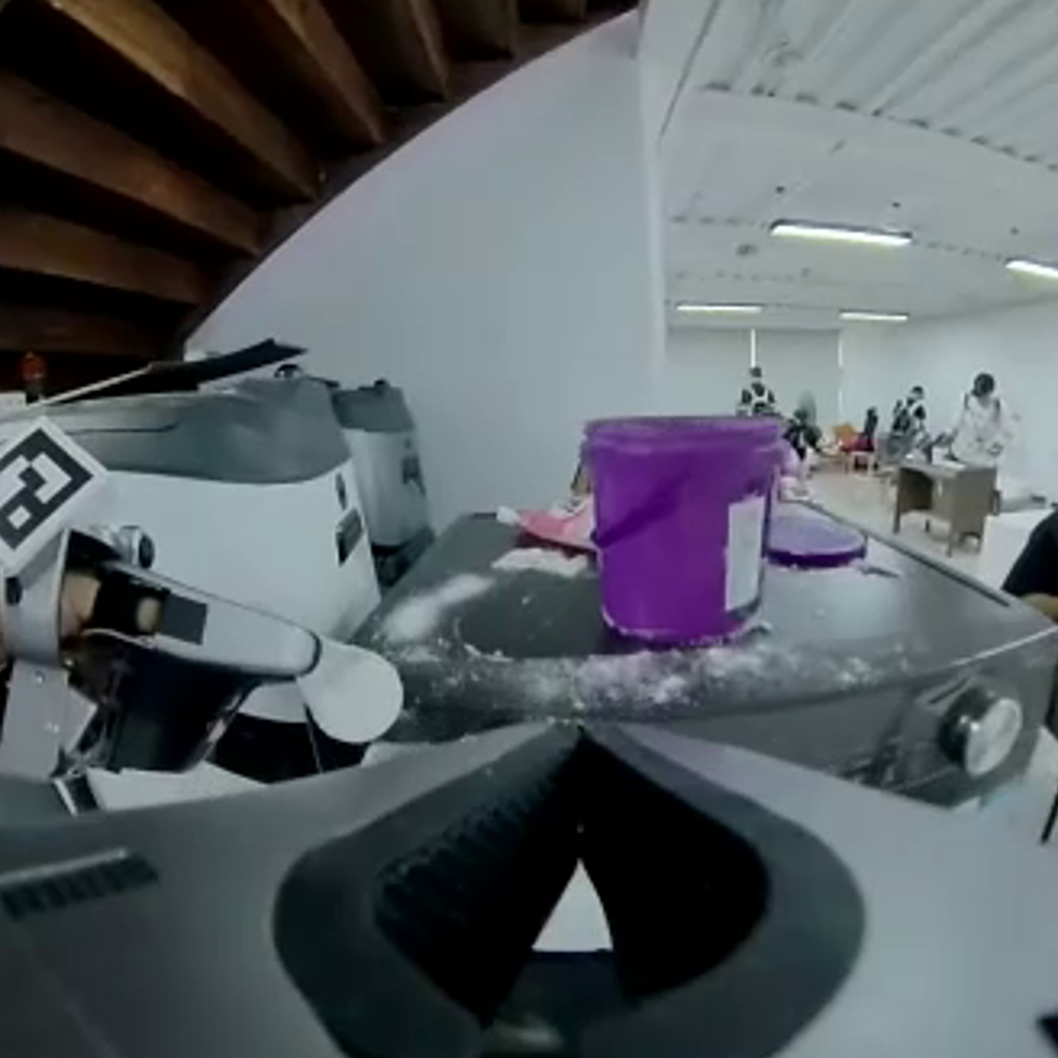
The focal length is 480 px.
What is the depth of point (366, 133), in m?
1.285
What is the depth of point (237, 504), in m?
0.436
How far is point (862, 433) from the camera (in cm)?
527.3
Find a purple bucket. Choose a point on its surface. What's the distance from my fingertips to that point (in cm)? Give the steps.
Where the fingertips would meet: pixel (553, 713), depth ≈ 10.7 cm
Purple bucket: pixel (682, 485), depth ≈ 32.6 cm
Ahead = object depth − fingertip depth = 32.6 − 10.7 = 21.9 cm
Right of the fingertips ≈ 7.4 cm
Down from the fingertips ≈ -5.3 cm
Distance = √(ahead² + right² + down²) = √(21.9² + 7.4² + (-5.3)²) = 23.7 cm
